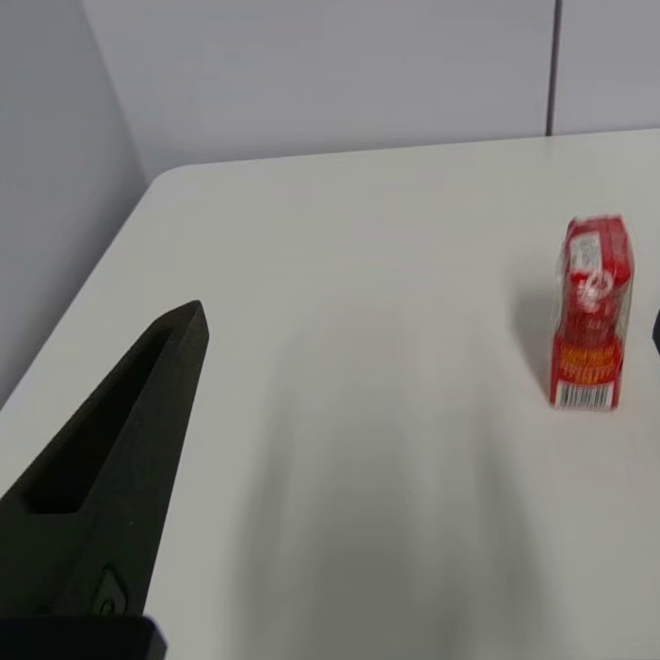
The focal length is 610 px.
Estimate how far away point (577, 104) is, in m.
0.562
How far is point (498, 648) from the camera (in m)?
0.229
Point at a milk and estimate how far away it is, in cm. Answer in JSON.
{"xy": [592, 315], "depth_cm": 27.0}
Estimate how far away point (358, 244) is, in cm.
45.3
